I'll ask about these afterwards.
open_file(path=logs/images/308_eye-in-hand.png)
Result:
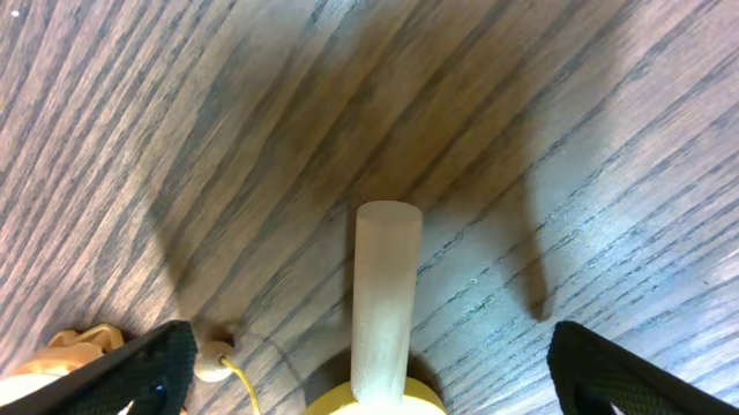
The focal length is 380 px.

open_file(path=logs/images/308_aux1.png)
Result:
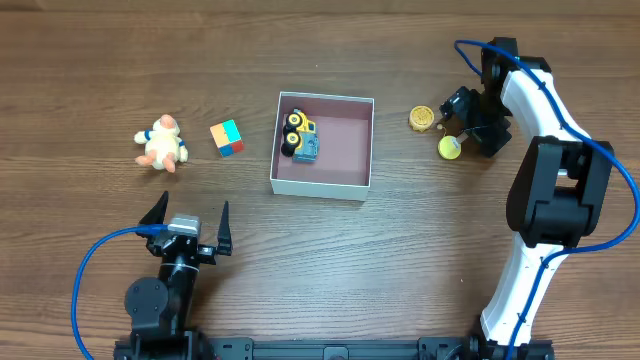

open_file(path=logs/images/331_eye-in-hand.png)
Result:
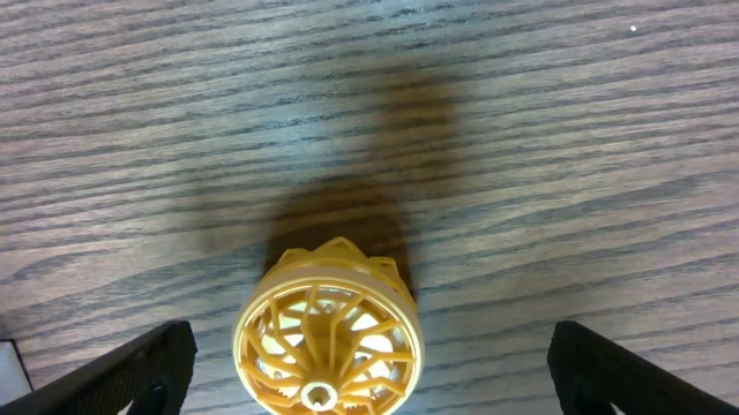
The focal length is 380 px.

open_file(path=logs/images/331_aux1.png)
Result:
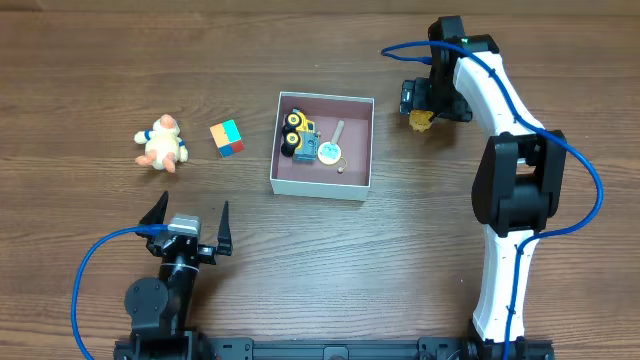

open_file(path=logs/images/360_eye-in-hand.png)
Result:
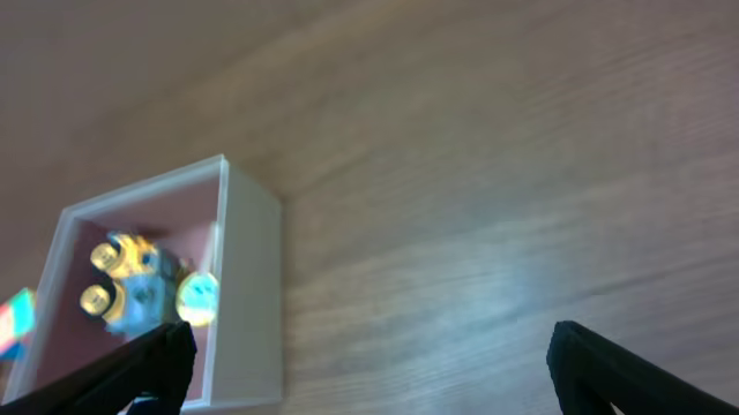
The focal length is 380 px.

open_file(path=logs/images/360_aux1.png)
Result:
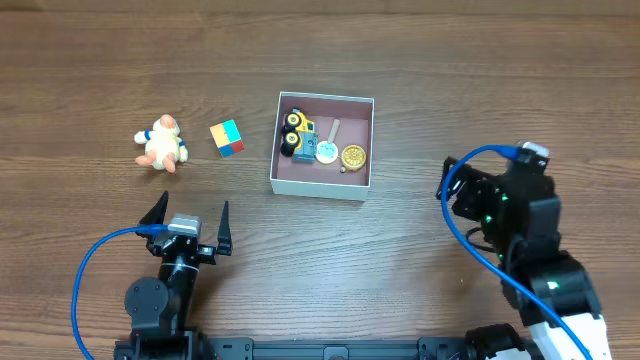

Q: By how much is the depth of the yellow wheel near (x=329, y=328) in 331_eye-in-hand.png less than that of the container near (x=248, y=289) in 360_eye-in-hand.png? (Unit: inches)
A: 8
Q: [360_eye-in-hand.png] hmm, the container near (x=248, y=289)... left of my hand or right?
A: left
